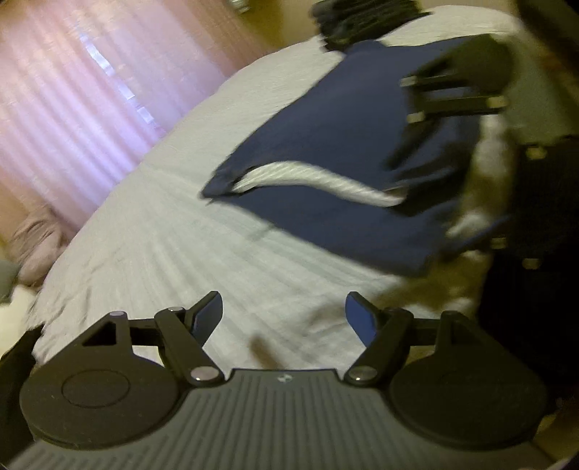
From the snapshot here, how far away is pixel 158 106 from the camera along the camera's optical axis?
4.738ft

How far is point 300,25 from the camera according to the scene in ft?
5.60

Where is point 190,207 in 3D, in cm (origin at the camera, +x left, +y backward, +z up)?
(16.1, -44.1, 4.0)

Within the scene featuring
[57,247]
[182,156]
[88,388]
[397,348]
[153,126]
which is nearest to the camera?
[88,388]

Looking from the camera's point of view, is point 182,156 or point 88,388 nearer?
point 88,388

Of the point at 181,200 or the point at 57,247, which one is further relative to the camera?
the point at 57,247

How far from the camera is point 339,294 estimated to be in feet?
0.61

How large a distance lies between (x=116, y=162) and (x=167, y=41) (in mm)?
870

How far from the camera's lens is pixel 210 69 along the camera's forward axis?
5.133ft

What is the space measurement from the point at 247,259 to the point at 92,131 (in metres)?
1.64

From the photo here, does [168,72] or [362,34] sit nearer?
[362,34]

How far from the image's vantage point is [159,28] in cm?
124.0

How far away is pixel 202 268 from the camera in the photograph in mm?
296

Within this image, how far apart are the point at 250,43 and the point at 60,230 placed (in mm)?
1861

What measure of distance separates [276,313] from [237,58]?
198.3 centimetres

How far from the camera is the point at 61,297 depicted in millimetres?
579

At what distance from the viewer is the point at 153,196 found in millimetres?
630

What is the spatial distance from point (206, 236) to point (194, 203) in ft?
0.42

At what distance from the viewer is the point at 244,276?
25.0cm

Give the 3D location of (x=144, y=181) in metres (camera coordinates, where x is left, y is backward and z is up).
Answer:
(0.479, -0.824, 0.172)

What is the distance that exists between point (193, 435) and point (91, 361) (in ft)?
0.12

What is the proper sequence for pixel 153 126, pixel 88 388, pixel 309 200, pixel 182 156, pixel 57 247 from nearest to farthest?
pixel 88 388 → pixel 309 200 → pixel 182 156 → pixel 57 247 → pixel 153 126

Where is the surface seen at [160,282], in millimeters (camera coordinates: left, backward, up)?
(167, -330, -70)
